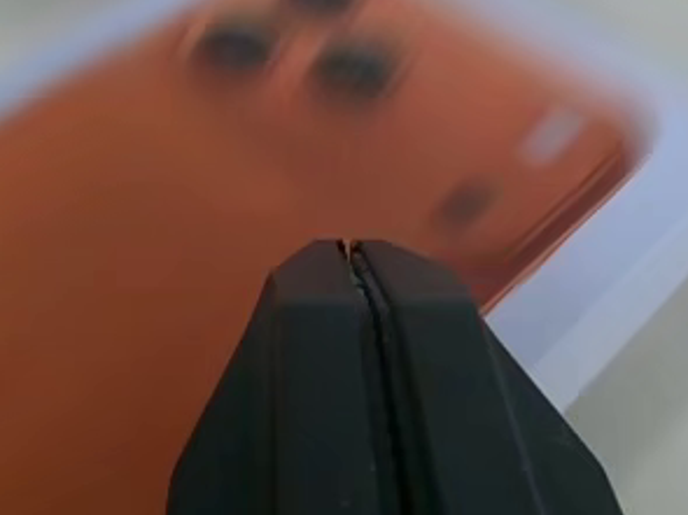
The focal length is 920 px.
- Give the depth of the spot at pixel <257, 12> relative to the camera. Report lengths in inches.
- The spot at pixel <257, 12> sits about 6.2 in away.
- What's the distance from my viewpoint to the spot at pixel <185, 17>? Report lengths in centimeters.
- Maybe 15.7 cm.
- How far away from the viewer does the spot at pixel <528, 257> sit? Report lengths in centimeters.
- 12.9 cm, roughly.
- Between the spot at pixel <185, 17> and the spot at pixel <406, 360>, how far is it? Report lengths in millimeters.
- roughly 104 mm
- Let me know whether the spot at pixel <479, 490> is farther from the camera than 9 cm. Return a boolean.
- false
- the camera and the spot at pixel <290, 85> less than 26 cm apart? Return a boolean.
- true
